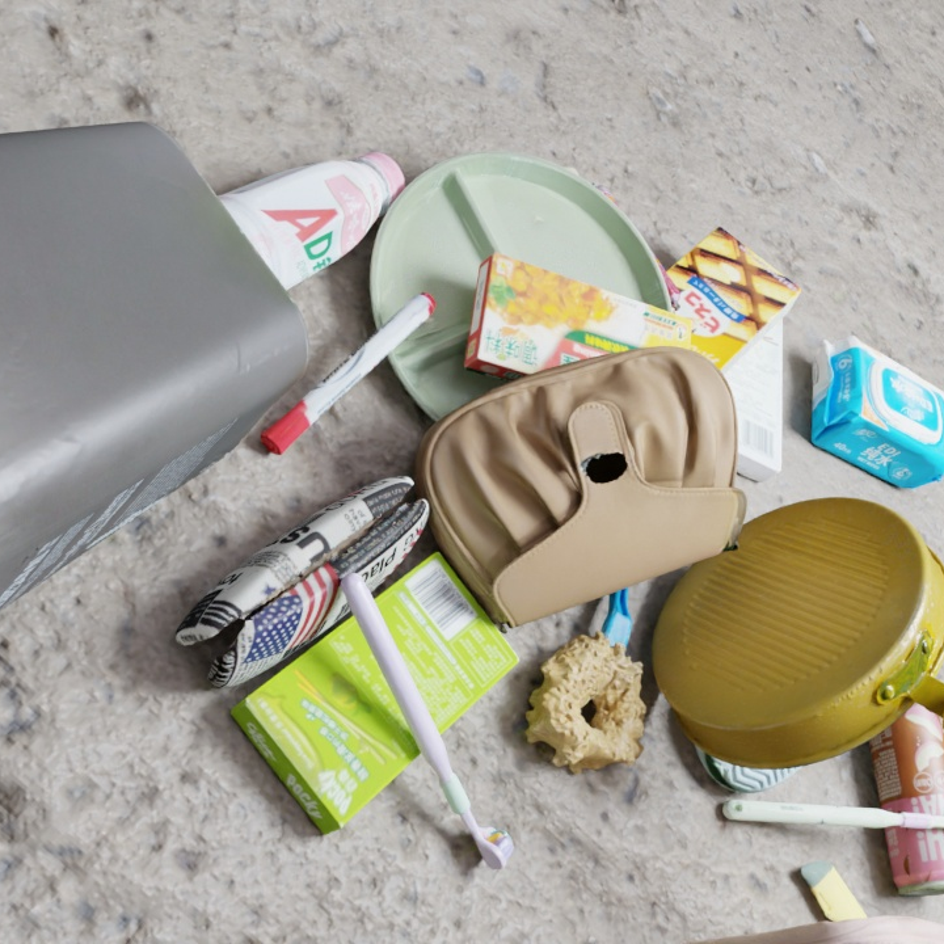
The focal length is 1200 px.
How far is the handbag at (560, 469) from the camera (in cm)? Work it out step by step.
Opposite edges: (430, 530), (737, 421)
True span across the line of sight ~ 20.1 cm
Span in pixels = sqrt((737 - 430)**2 + (530 - 421)**2) = 326 px
Depth = focal length * true span / span in pixels = 1200 * 20.1 / 326 = 74.0 cm
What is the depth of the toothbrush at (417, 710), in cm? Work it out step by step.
Opposite edges: (341, 576), (505, 865)
True span across the line of sight ~ 18.1 cm
Span in pixels = sqrt((505 - 341)**2 + (865 - 576)**2) = 332 px
Depth = focal length * true span / span in pixels = 1200 * 18.1 / 332 = 65.4 cm
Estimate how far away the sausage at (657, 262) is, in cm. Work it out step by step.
Opposite edges: (602, 186), (677, 308)
True span across the line of sight ~ 11.1 cm
Span in pixels = sqrt((677 - 602)**2 + (308 - 186)**2) = 143 px
Depth = focal length * true span / span in pixels = 1200 * 11.1 / 143 = 93.1 cm
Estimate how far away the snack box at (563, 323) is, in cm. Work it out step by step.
Opposite edges: (475, 293), (692, 347)
True span across the line of sight ~ 15.1 cm
Span in pixels = sqrt((692 - 475)**2 + (347 - 293)**2) = 224 px
Depth = focal length * true span / span in pixels = 1200 * 15.1 / 224 = 80.9 cm
